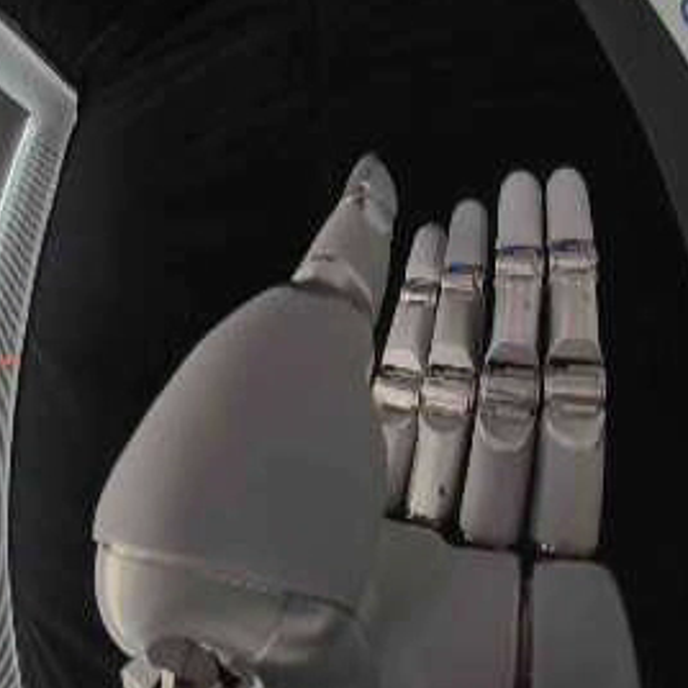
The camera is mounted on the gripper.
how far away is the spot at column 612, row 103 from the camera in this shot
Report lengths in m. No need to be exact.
~0.49m
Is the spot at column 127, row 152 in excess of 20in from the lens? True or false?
True
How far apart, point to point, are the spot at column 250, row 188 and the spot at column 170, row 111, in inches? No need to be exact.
~18in
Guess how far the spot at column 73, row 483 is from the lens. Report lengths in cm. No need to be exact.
~84cm
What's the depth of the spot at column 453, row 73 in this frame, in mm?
~635mm
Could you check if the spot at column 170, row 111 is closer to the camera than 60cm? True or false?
False
